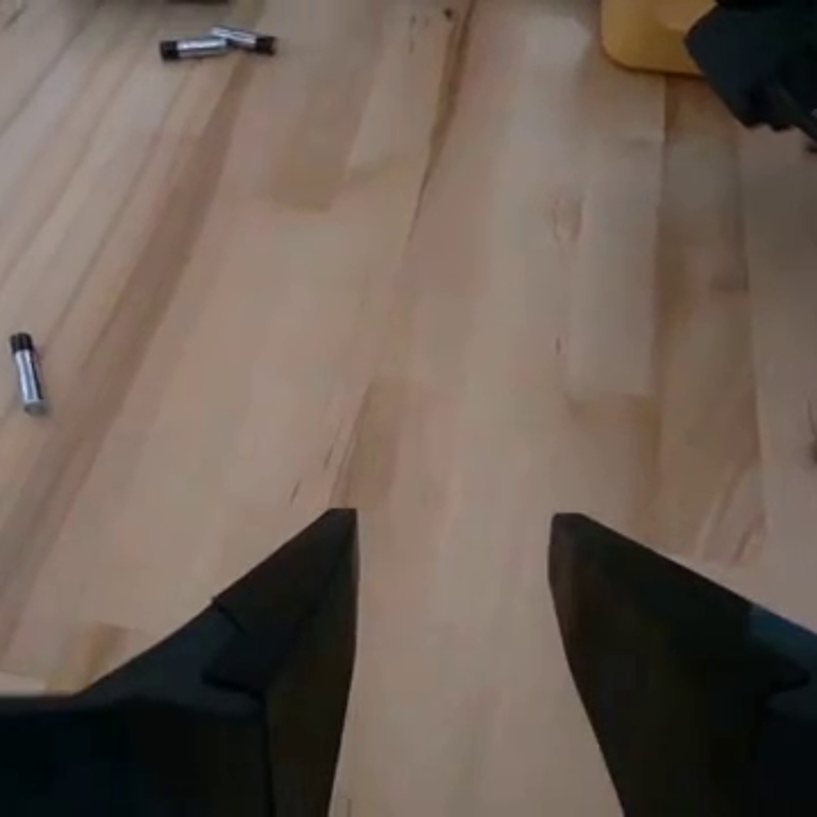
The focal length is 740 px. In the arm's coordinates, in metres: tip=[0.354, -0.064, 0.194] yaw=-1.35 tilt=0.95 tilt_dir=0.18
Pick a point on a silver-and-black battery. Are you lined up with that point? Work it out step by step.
Silver-and-black battery: pixel (26, 355)
Going straight down, the gripper lands at: (384, 766)
Offset right in the image ≈ -0.172 m
Offset up in the image ≈ 0.177 m
Image right, in the arm's axes = (cos(yaw), sin(yaw)) = (cos(-1.35), sin(-1.35)) = (0.219, -0.976)
Image up, in the arm's axes = (-sin(yaw), cos(yaw)) = (0.976, 0.219)
Move = offset right × image right + offset up × image up = -0.172 × (0.219, -0.976) + 0.177 × (0.976, 0.219) = (0.135, 0.207) m
Goal = tip + move = (0.354, -0.064) + (0.135, 0.207) = (0.489, 0.143) m
Distance to move = √(0.135² + 0.207²) = 0.247 m
Lined up (within 0.02 m)? 0.247 ≥ 0.02, so no
